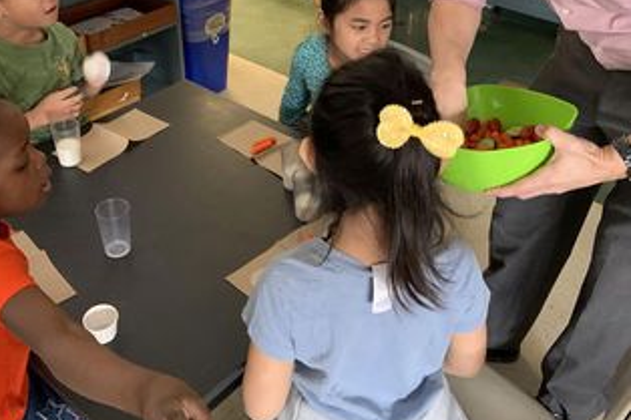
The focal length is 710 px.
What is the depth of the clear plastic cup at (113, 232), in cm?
135.7
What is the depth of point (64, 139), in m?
1.59
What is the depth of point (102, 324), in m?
1.15
